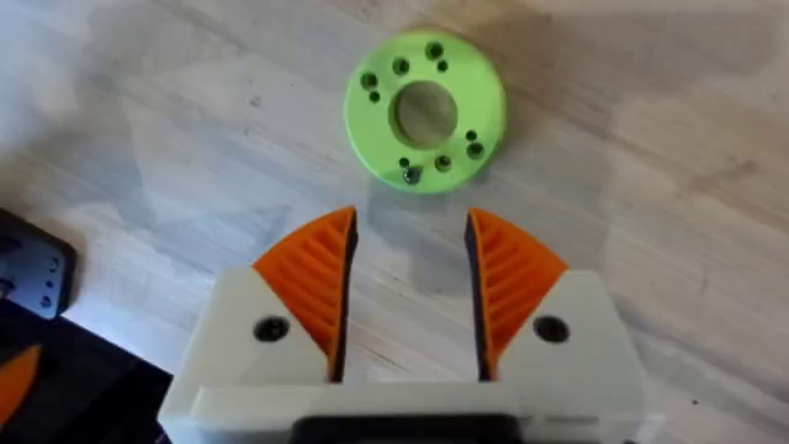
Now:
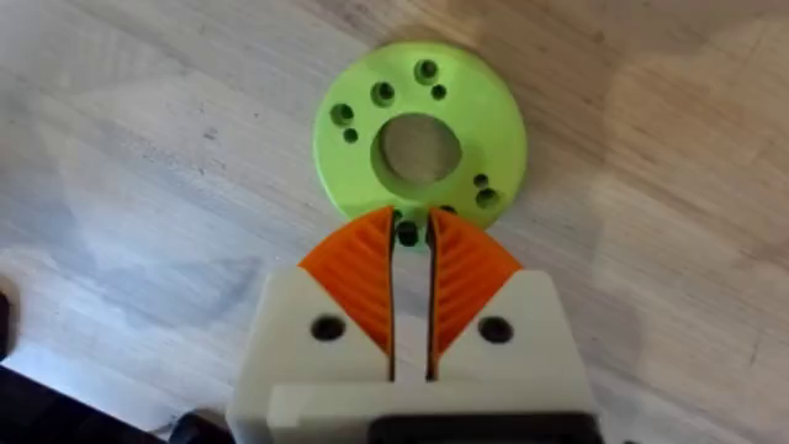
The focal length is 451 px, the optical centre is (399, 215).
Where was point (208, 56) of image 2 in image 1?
[258, 39]
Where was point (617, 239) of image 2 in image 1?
[577, 178]
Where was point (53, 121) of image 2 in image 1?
[134, 95]
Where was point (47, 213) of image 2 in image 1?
[119, 174]
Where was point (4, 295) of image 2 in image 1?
[73, 247]
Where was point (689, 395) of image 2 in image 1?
[652, 321]
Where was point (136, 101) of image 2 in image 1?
[200, 77]
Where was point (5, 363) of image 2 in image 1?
[66, 314]
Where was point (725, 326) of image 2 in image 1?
[674, 253]
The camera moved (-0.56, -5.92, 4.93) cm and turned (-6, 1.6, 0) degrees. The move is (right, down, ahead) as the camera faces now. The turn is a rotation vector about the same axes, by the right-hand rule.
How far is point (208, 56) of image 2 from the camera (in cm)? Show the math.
Match in image 1: (258, 39)
Lens distortion: small
Without the rotation = (258, 39) rotated by (6, -1.6, 0) degrees = (237, -20)
Parallax in y = -20 - 56 = -76 px
Pixels from centre = -20 - 215 = -235 px
Depth = (focal length * move down - pixels from centre * move ahead) / parallax = (451 * (-5.92) - (-235) * 4.93) / (-76) = (-2669.92 - (-1158.55)) / (-76) = -1511.37 / (-76) = 19.9 cm
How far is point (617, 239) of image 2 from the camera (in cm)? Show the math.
Match in image 1: (577, 178)
Lens distortion: small
Without the rotation = (577, 178) rotated by (6, -1.6, 0) degrees = (565, 131)
Parallax in y = 131 - 239 = -108 px
Pixels from centre = 131 - 215 = -84 px
Depth = (focal length * move down - pixels from centre * move ahead) / parallax = (451 * (-5.92) - (-84) * 4.93) / (-108) = (-2669.92 - (-414.12)) / (-108) = -2255.8 / (-108) = 20.9 cm
